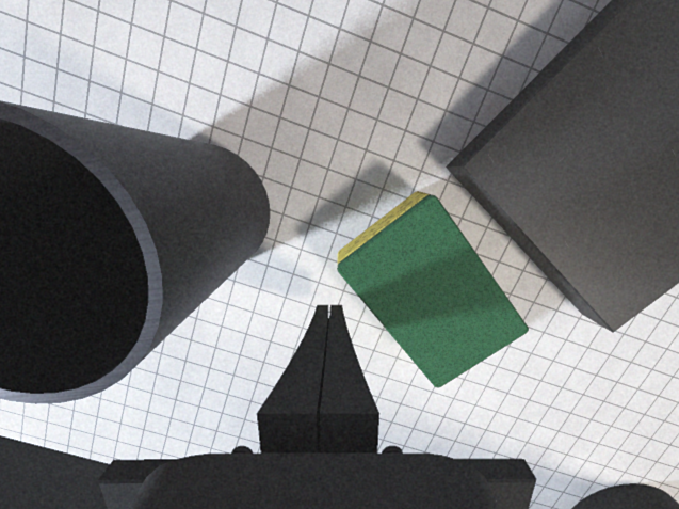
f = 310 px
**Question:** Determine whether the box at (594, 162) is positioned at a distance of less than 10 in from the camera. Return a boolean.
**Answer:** True

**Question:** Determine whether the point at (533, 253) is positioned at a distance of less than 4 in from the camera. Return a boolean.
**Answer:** False

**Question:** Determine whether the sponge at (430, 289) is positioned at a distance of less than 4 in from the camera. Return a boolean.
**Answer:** False

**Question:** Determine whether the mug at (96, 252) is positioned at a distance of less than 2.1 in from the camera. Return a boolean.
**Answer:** False

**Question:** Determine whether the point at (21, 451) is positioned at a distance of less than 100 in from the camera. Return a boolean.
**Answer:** True

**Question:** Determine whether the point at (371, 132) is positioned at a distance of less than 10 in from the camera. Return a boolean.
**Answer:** True

